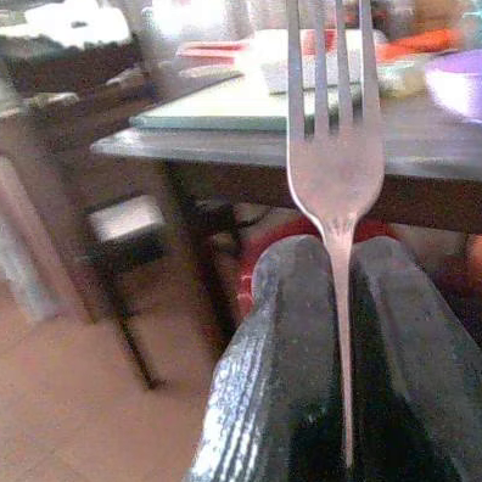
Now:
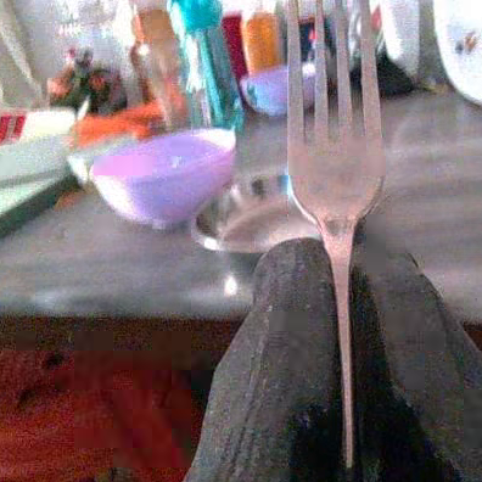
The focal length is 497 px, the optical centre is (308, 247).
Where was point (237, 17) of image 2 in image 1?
out of view
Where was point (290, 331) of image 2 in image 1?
on the gripper
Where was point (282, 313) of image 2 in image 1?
on the gripper
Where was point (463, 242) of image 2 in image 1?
out of view
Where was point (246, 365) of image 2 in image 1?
on the gripper
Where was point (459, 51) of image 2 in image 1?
out of view
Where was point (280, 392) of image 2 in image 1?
on the gripper
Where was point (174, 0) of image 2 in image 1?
out of view
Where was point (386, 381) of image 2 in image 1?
on the gripper
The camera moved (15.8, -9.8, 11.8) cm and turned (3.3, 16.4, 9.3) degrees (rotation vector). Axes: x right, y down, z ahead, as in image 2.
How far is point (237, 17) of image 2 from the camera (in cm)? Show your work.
In image 1: out of view, so can't triangulate
Depth by eye ≈ 84.8 cm
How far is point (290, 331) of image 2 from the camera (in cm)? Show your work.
In image 1: it moves with the camera, so can't triangulate
Depth by eye ≈ 6.7 cm
